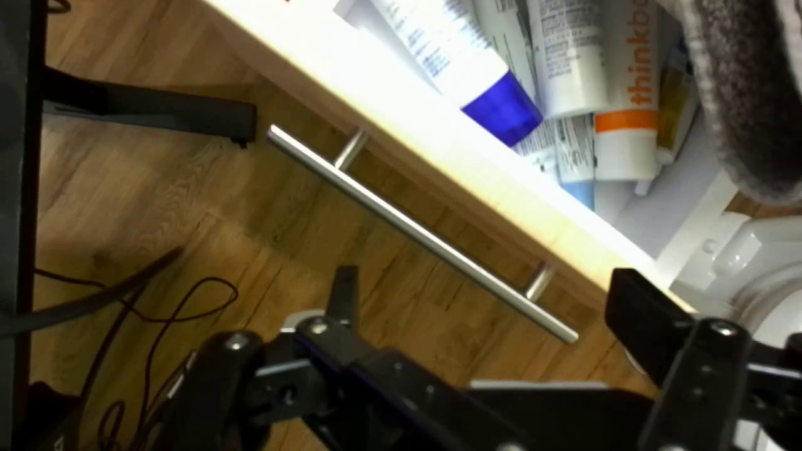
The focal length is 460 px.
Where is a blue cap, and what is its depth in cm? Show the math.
Position in the image: (504, 111)
Opposite edges: (485, 90), (524, 137)
Apparent span = sqrt((524 - 485)^2 + (137 - 90)^2) = 61 px
Real span: about 3.5 cm
Depth = focal length * real span / apparent span = 460 * 3.5 / 61 = 26.4 cm
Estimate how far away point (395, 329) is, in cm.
101.1
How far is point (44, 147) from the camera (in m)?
0.869
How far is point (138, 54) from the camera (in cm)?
87.1
